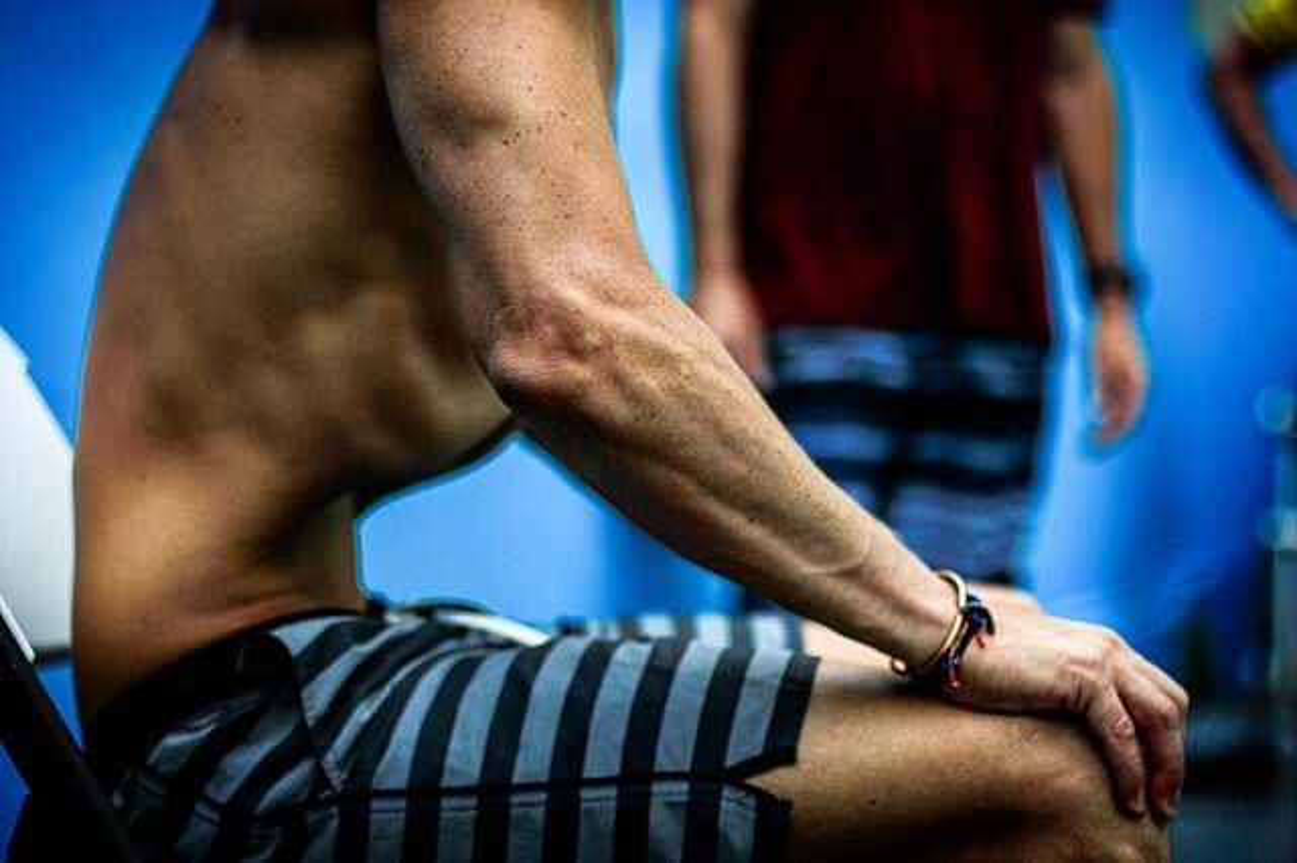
Point (280, 464) and the beaded bracelet at (955, 639) sit about 0.39 m from each other.
Seen from the camera, the beaded bracelet at (955, 639) lies at a depth of 1.30 m.
The z-distance from the camera to point (396, 357) is 1.38 m.
